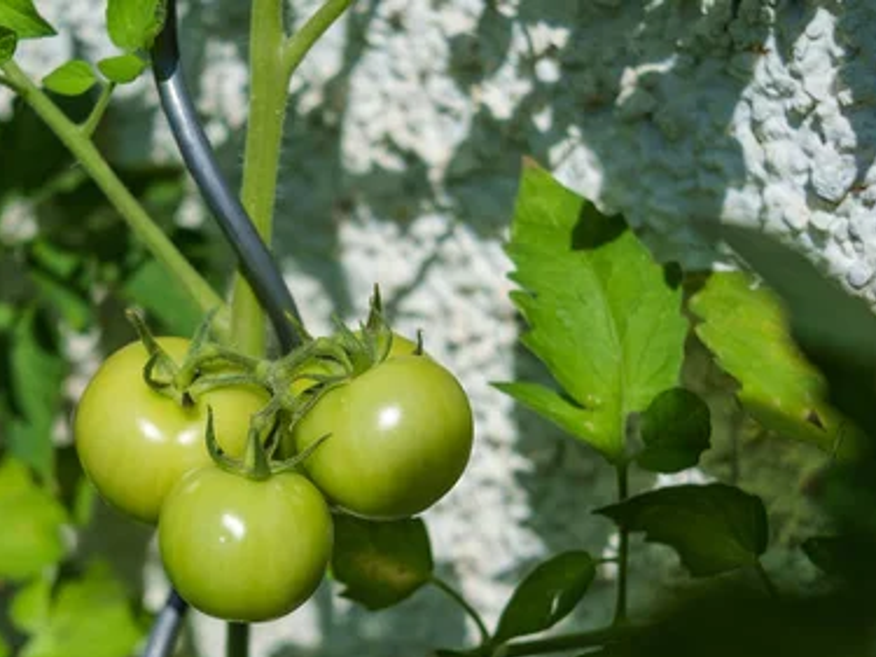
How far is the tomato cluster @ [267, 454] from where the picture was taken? Roughly 54.9 cm.
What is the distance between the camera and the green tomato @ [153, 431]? Roughly 56.2 cm.
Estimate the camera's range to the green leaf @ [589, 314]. Roughly 63.3 cm.
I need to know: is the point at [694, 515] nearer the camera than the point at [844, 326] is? No.
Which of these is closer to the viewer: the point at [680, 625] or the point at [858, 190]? The point at [680, 625].
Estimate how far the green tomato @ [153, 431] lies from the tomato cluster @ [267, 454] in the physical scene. Roughly 3.2 cm.
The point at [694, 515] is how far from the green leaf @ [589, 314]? Roughly 6.7 cm.
